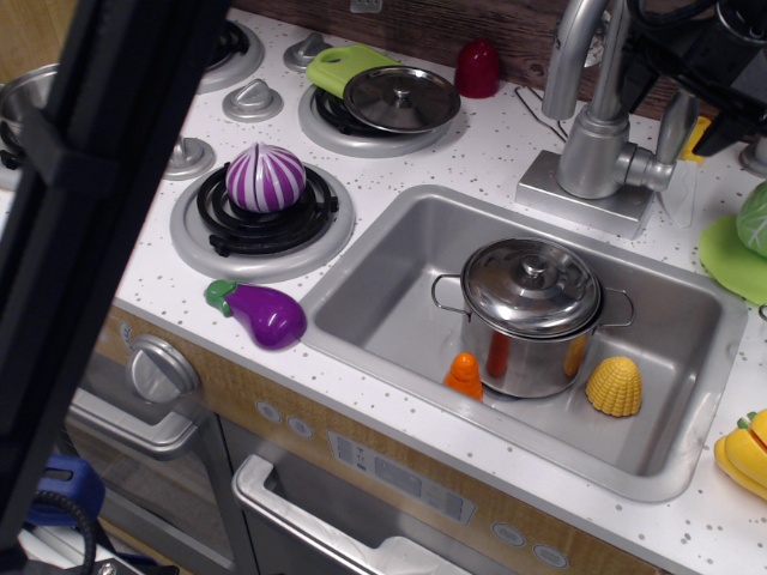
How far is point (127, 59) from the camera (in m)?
0.14
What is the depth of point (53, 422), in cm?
17.5
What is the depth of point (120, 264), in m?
0.16
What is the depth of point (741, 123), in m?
0.43
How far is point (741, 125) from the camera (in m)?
0.43
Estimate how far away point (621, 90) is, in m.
0.47
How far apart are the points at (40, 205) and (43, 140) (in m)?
0.01
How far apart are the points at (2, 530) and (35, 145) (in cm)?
9.9
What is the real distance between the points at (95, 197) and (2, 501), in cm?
8.4
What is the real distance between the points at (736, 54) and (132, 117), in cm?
36.3
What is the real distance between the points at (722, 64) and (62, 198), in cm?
38.2
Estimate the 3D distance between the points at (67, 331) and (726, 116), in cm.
40.7
